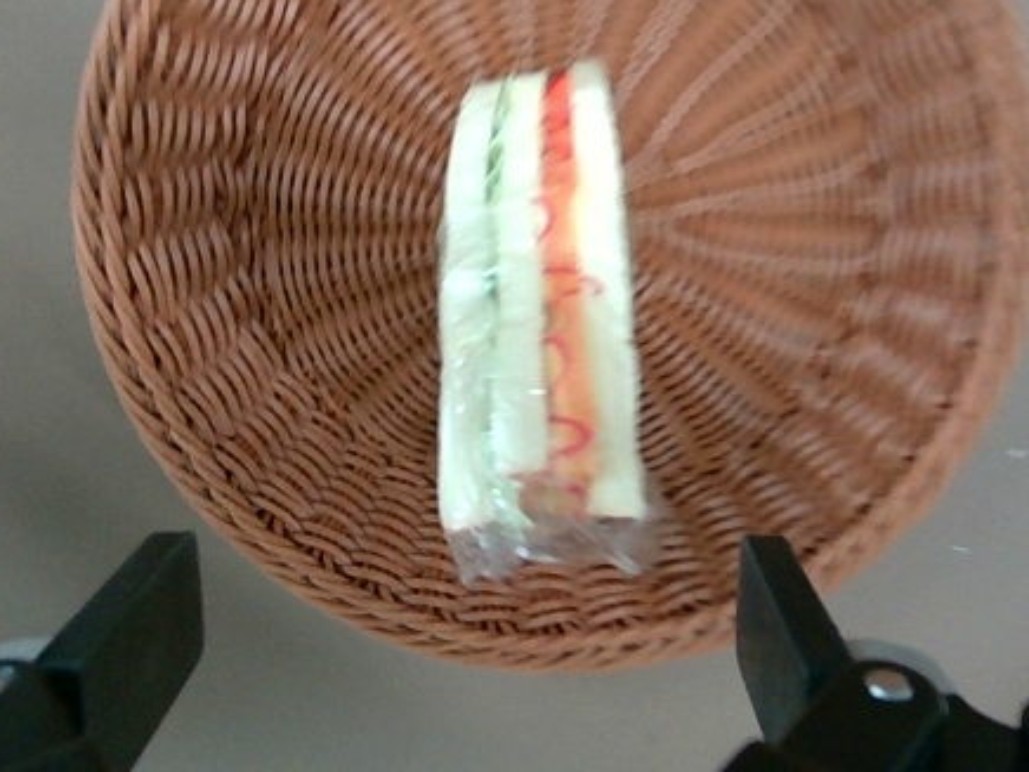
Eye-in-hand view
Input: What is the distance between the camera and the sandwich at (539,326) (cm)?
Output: The sandwich at (539,326) has a depth from the camera of 23.1 cm.
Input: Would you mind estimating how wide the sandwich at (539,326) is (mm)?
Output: The span of the sandwich at (539,326) from edge to edge is 50 mm.
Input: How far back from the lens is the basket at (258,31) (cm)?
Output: From where the picture was taken, the basket at (258,31) is about 29.7 cm away.
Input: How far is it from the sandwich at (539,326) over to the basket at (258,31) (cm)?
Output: The Euclidean distance from the sandwich at (539,326) to the basket at (258,31) measures 14.5 cm.
